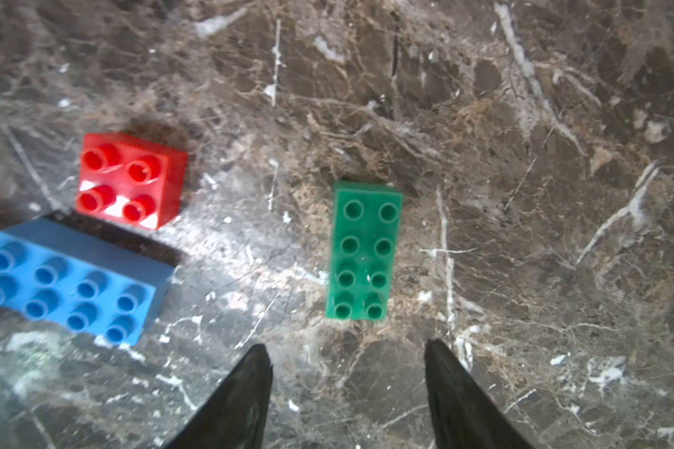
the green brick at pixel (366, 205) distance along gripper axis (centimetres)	5.3
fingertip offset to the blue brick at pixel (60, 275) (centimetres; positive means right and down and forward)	[-12.4, -0.8, +2.9]
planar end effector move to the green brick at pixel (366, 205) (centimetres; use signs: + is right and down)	[+0.8, -2.8]
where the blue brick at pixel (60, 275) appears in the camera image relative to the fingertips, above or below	above
